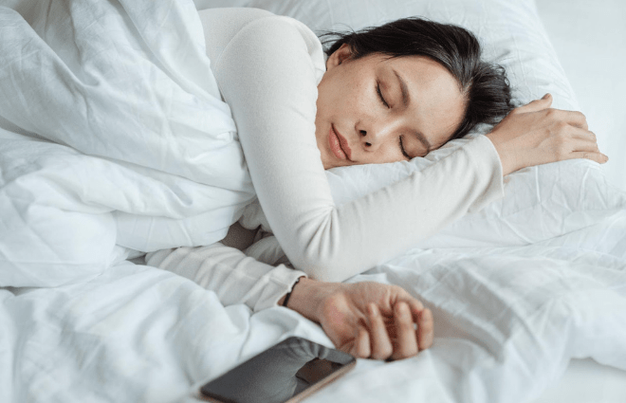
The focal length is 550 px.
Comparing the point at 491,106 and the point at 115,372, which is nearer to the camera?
the point at 115,372

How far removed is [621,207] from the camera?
95cm

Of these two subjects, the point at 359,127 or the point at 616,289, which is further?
the point at 359,127

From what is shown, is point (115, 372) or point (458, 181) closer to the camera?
point (115, 372)

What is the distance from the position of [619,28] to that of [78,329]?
5.78ft

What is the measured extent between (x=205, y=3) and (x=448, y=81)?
3.07ft

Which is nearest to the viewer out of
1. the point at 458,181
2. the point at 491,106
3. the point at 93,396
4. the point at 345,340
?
the point at 93,396

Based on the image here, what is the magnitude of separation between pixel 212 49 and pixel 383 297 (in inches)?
21.2

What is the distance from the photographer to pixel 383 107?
39.6 inches

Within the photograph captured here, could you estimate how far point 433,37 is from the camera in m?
1.13

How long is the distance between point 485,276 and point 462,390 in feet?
0.64

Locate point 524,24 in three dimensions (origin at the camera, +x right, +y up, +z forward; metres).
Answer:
(0.58, 0.48, 1.49)

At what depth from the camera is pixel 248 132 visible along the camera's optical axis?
86 cm

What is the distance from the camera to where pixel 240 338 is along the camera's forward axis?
0.67 metres

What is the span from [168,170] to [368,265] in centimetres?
34

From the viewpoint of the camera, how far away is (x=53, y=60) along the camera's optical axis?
815mm

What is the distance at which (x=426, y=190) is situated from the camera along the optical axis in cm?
85

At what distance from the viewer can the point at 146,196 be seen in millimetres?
831

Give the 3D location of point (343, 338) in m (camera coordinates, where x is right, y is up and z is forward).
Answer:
(0.04, -0.18, 0.70)

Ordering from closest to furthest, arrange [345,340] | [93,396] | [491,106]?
[93,396]
[345,340]
[491,106]

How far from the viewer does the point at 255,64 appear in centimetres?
88

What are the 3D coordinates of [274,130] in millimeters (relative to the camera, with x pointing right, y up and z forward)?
(-58, 108, 830)

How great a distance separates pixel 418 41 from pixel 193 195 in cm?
56
